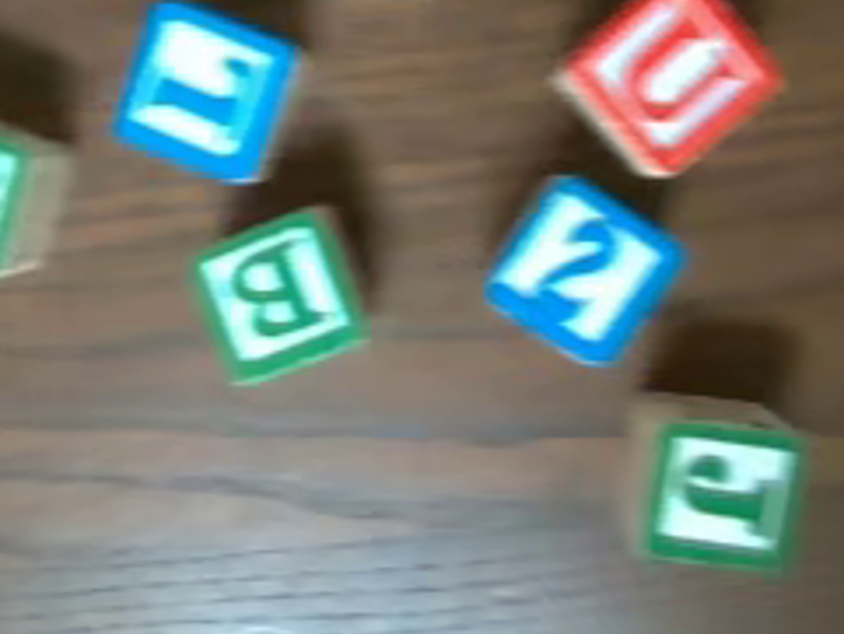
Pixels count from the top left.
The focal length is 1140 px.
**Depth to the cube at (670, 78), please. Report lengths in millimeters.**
223 millimeters

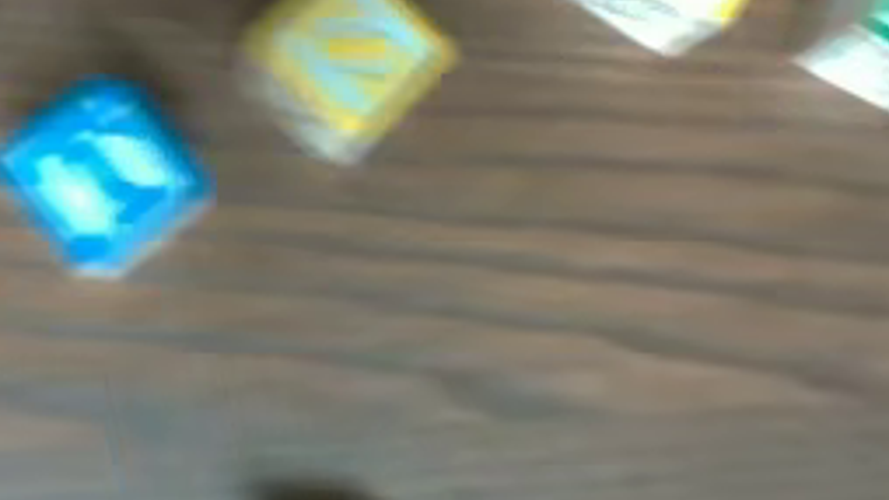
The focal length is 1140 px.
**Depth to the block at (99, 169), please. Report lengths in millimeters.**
234 millimeters

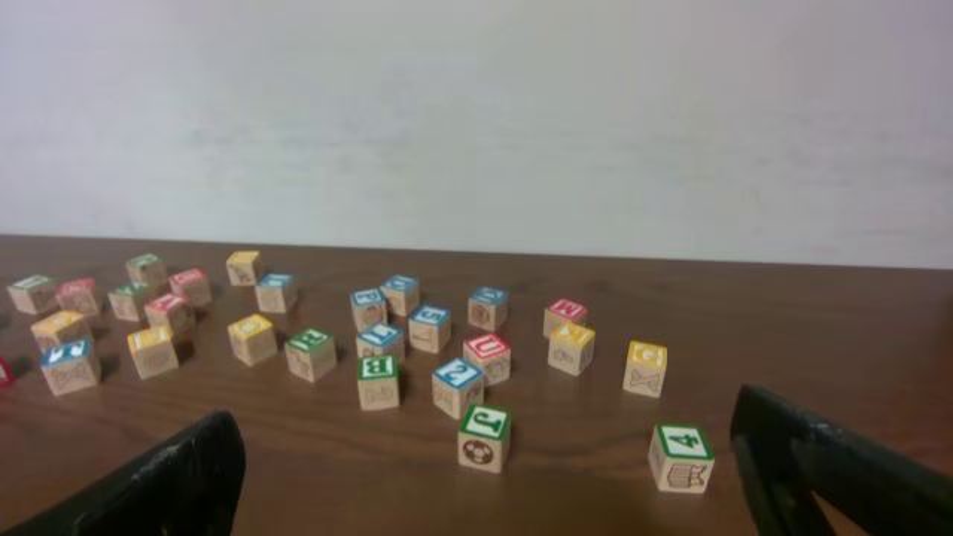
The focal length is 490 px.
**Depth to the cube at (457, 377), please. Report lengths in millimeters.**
371 millimeters

